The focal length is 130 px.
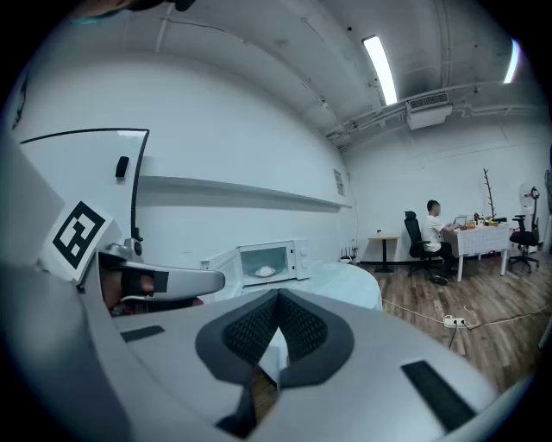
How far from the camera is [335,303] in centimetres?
8.1

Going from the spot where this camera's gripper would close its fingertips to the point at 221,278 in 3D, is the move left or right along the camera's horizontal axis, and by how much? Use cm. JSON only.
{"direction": "left", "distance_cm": 5.5}

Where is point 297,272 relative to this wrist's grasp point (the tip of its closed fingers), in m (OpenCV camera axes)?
(0.122, 0.245, 0.651)

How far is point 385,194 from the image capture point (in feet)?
8.105

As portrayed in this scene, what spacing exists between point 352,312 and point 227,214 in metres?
1.128

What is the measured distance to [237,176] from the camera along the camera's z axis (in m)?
1.007

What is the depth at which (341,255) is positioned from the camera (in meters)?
2.555

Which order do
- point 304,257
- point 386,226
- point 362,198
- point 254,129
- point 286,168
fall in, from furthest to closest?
point 362,198
point 386,226
point 286,168
point 254,129
point 304,257

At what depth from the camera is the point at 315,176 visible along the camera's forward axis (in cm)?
191.1

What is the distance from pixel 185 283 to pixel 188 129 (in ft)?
3.810

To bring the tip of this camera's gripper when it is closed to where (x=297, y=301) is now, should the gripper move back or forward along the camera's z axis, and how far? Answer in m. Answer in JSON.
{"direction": "back", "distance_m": 0.021}

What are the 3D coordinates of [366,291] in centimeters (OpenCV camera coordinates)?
(41.3, 32.1, 50.5)

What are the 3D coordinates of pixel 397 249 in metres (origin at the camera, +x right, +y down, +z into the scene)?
(2.619, 0.572, 2.262)

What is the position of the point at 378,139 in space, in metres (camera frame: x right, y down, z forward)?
(2.453, -2.053, 2.415)

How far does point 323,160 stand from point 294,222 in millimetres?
1433

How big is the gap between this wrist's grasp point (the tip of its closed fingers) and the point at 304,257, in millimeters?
690

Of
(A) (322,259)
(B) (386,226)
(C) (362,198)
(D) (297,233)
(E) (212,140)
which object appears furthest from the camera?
(C) (362,198)

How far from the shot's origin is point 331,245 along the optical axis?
2314 millimetres

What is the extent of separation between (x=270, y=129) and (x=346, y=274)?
166.4cm

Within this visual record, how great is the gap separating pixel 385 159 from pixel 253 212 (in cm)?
328.0

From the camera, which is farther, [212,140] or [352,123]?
[352,123]

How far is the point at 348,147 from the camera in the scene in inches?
119.80

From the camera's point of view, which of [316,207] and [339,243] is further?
[339,243]

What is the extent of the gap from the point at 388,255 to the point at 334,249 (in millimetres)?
1444

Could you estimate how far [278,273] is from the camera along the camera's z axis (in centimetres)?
80.9

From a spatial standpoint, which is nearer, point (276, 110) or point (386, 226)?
point (276, 110)

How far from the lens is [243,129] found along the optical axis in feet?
3.595
